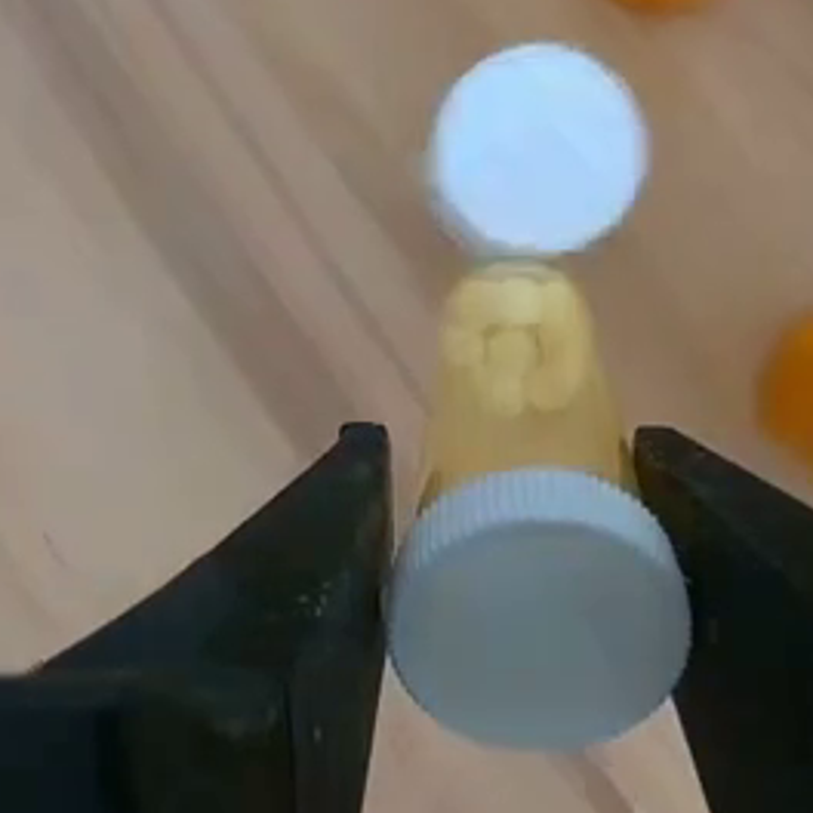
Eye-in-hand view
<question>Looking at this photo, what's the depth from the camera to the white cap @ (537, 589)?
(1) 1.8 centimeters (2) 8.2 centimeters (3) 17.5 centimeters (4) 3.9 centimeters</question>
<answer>2</answer>
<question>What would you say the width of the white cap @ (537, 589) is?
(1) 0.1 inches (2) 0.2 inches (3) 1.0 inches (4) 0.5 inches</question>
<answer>3</answer>
